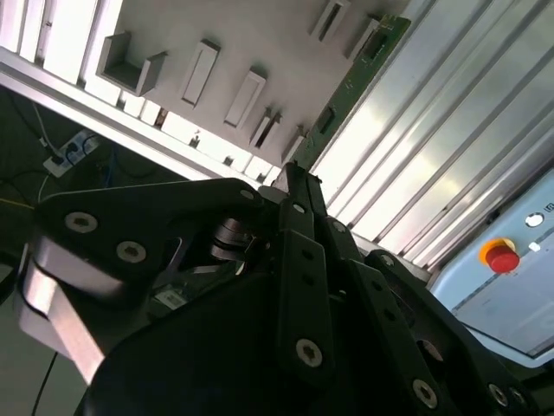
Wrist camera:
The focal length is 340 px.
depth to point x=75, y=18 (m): 0.30
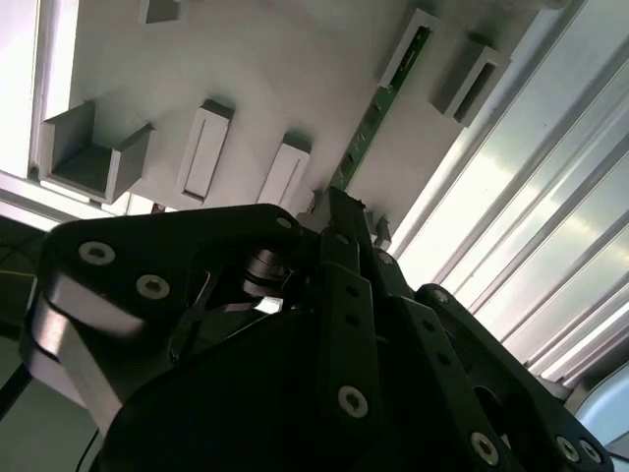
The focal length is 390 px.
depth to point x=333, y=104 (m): 0.21
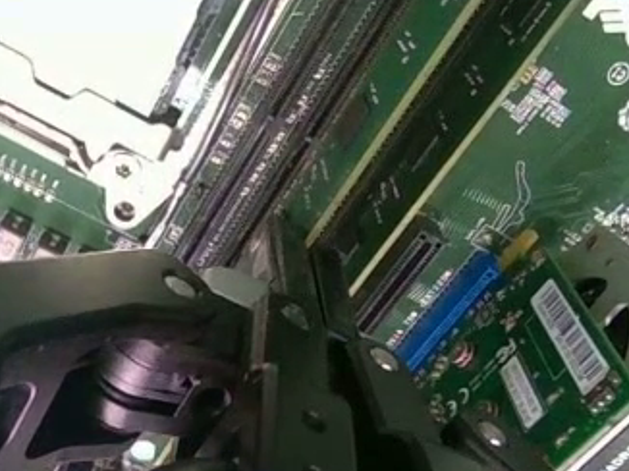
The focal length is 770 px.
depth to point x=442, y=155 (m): 0.16
